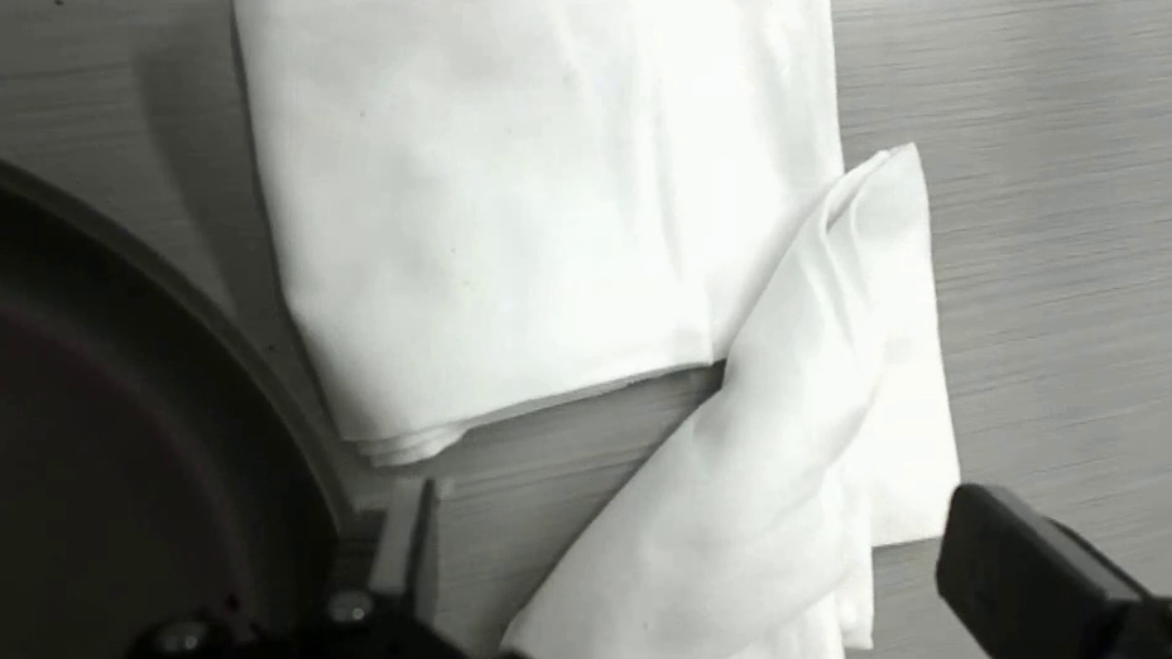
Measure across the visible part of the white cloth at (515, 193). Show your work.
Physical size ≈ 19.5 cm
Edge pixels: (271, 213), (841, 167)
Size in pixels = √((841 - 271)² + (213 - 167)²) = 572 px
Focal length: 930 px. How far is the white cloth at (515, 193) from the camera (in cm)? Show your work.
Distance = focal length · physical size / size in pixels = 930 · 19.5 / 572 = 31.7 cm
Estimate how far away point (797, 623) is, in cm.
33.4
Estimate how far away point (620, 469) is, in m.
0.329
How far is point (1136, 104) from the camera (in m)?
0.367
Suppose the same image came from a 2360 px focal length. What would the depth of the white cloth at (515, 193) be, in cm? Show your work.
Distance = focal length · physical size / size in pixels = 2360 · 19.5 / 572 = 80.5 cm
